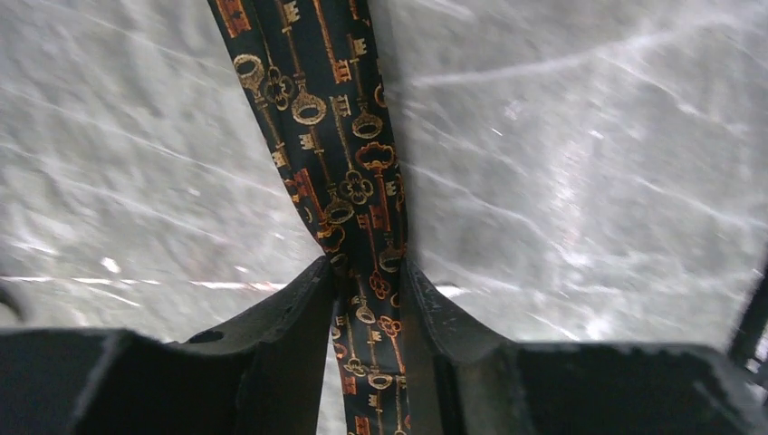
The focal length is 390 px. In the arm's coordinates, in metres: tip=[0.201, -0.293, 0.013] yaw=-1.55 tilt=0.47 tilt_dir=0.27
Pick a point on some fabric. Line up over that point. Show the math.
Fabric: pixel (300, 41)
Going straight down, the gripper lands at: (367, 265)
Gap right in the picture ≈ -0.019 m
Gap up in the picture ≈ 0.078 m
Picture right, in the arm's axes = (cos(yaw), sin(yaw)) = (cos(-1.55), sin(-1.55)) = (0.021, -1.000)
Picture up, in the arm's axes = (-sin(yaw), cos(yaw)) = (1.000, 0.021)
Move = gap right × picture right + gap up × picture up = -0.019 × (0.021, -1.000) + 0.078 × (1.000, 0.021) = (0.078, 0.021) m
Target = tip + move = (0.201, -0.293) + (0.078, 0.021) = (0.279, -0.272) m
Length of the move = √(0.078² + 0.021²) = 0.081 m
Already lined up (within 0.02 m)? 0.081 ≥ 0.02, so no
